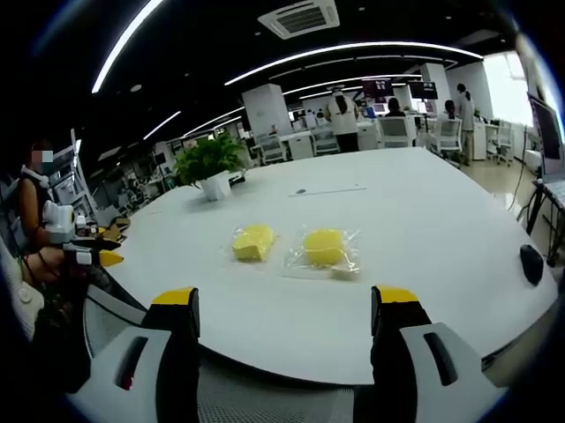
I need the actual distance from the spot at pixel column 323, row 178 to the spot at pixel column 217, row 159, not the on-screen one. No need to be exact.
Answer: 50 centimeters
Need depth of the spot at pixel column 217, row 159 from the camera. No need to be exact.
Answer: 83 centimeters
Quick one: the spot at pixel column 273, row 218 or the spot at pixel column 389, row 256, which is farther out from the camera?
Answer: the spot at pixel column 273, row 218
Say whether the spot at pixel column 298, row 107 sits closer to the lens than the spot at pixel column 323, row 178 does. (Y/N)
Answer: N
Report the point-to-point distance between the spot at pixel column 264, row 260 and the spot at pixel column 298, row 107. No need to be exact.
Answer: 663 centimeters
